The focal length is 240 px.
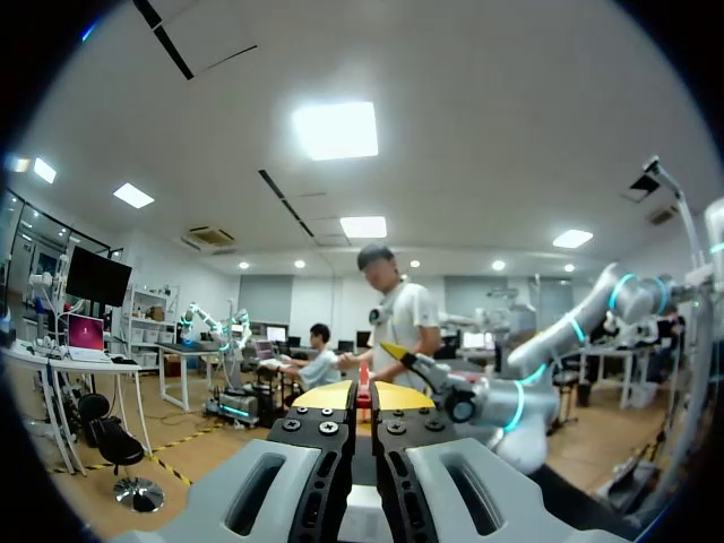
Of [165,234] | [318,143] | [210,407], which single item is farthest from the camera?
[165,234]

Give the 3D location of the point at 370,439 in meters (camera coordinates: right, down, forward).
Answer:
(0.010, 0.557, 0.703)

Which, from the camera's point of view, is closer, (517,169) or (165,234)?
(517,169)

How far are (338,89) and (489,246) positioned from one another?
3720 millimetres

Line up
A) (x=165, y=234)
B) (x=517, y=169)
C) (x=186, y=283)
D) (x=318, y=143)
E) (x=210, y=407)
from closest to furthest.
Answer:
(x=318, y=143) → (x=517, y=169) → (x=210, y=407) → (x=165, y=234) → (x=186, y=283)

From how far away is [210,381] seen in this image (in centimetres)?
331.1

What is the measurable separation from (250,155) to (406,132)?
1402 mm

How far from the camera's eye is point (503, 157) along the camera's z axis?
178.9 centimetres

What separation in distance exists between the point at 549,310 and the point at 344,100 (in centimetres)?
606.5

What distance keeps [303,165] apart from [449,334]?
4.194 meters

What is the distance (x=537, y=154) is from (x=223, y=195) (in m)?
3.428

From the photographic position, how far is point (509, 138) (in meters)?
1.530

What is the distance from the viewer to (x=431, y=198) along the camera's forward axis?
262.0 cm

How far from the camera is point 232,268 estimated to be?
4964 millimetres

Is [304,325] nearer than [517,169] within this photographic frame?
No

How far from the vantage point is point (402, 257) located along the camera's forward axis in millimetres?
4311

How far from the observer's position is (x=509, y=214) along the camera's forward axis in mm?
2807

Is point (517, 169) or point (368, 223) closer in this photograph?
point (517, 169)

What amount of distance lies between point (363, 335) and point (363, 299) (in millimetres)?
865

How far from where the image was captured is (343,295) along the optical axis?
5277 millimetres

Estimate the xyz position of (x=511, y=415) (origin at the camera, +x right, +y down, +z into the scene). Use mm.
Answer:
(253, 238, 314)

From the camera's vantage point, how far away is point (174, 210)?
250.0cm

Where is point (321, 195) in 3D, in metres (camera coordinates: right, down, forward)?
(-0.521, -0.968, 2.592)
